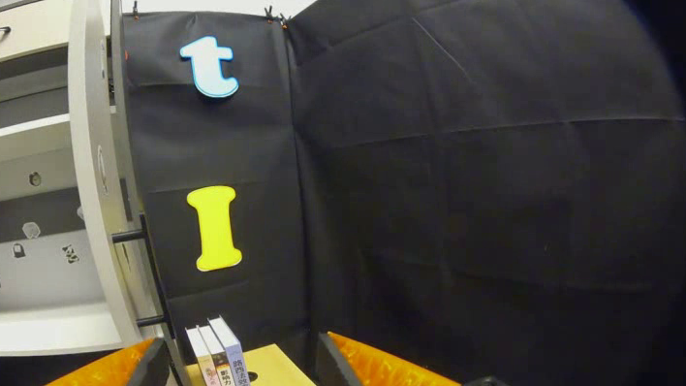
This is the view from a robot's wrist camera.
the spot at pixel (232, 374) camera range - 190 mm
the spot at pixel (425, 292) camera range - 289 mm
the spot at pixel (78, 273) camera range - 186 mm
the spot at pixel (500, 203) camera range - 230 mm
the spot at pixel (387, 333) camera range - 331 mm
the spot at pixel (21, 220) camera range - 153 mm
